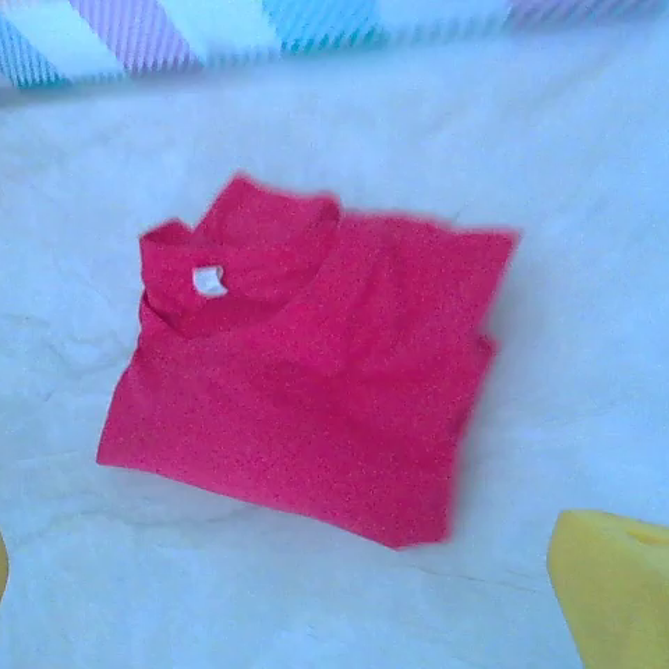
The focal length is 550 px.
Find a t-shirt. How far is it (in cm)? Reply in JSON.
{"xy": [301, 382], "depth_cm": 29.4}
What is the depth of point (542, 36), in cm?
34.9
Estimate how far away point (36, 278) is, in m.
0.478
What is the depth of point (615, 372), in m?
0.268
